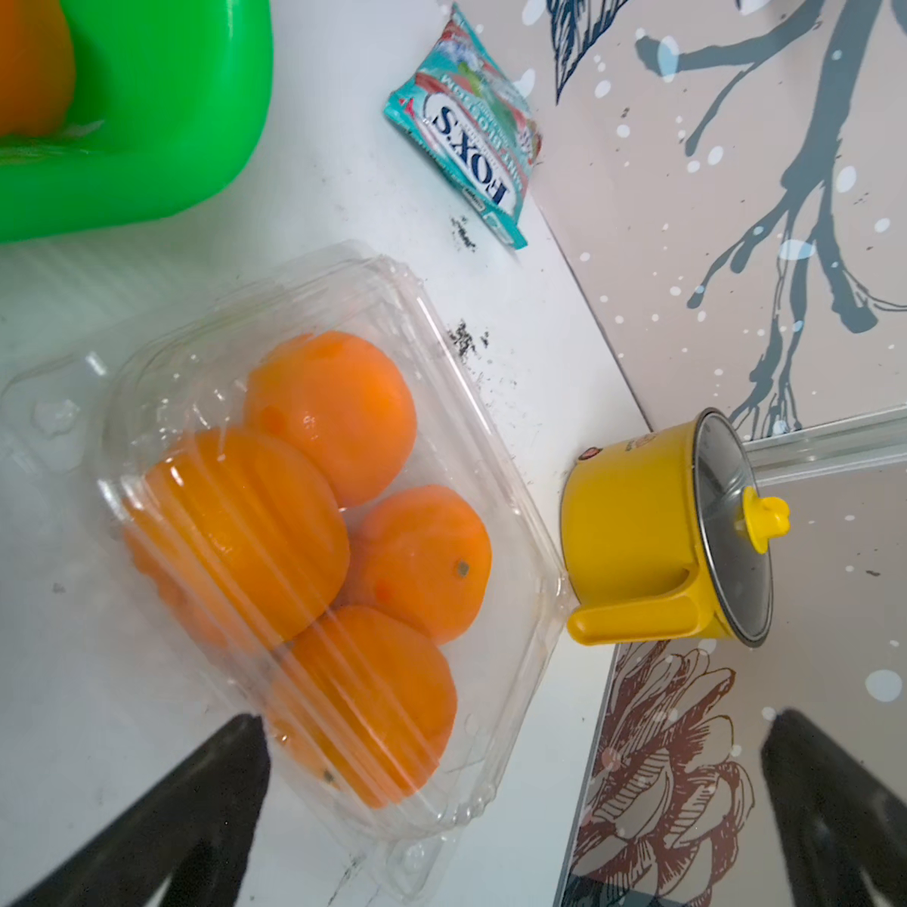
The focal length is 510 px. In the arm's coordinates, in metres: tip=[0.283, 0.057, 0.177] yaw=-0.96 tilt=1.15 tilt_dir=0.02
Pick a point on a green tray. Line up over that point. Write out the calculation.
Green tray: pixel (176, 61)
Where the gripper would land: (176, 701)
Gap right in the image ≈ -0.071 m
Gap up in the image ≈ 0.188 m
Image right, in the arm's axes = (cos(yaw), sin(yaw)) = (cos(-0.96), sin(-0.96)) = (0.574, -0.819)
Image up, in the arm's axes = (-sin(yaw), cos(yaw)) = (0.819, 0.574)
Move = gap right × image right + gap up × image up = -0.071 × (0.574, -0.819) + 0.188 × (0.819, 0.574) = (0.113, 0.166) m
Target = tip + move = (0.283, 0.057) + (0.113, 0.166) = (0.396, 0.223) m
Distance to move = √(0.113² + 0.166²) = 0.201 m
Lined up before the move (within 0.02 m)? 0.201 ≥ 0.02, so no
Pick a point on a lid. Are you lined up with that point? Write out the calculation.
Lid: pixel (741, 518)
Where the gripper would land: (176, 701)
Gap right in the image ≈ 0.307 m
Gap up in the image ≈ 0.113 m
Image right, in the arm's axes = (cos(yaw), sin(yaw)) = (cos(-0.96), sin(-0.96)) = (0.574, -0.819)
Image up, in the arm's axes = (-sin(yaw), cos(yaw)) = (0.819, 0.574)
Move = gap right × image right + gap up × image up = 0.307 × (0.574, -0.819) + 0.113 × (0.819, 0.574) = (0.269, -0.187) m
Target = tip + move = (0.283, 0.057) + (0.269, -0.187) = (0.552, -0.130) m
Distance to move = √(0.269² + (-0.187)²) = 0.328 m
Lined up (within 0.02 m)? 0.328 ≥ 0.02, so no
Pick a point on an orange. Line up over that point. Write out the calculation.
Orange: pixel (327, 398)
Where the gripper would land: (176, 701)
Gap right in the image ≈ 0.010 m
Gap up in the image ≈ 0.107 m
Image right, in the arm's axes = (cos(yaw), sin(yaw)) = (cos(-0.96), sin(-0.96)) = (0.574, -0.819)
Image up, in the arm's axes = (-sin(yaw), cos(yaw)) = (0.819, 0.574)
Move = gap right × image right + gap up × image up = 0.010 × (0.574, -0.819) + 0.107 × (0.819, 0.574) = (0.093, 0.053) m
Target = tip + move = (0.283, 0.057) + (0.093, 0.053) = (0.376, 0.110) m
Distance to move = √(0.093² + 0.053²) = 0.107 m
Lined up before the move (within 0.02 m)? 0.107 ≥ 0.02, so no
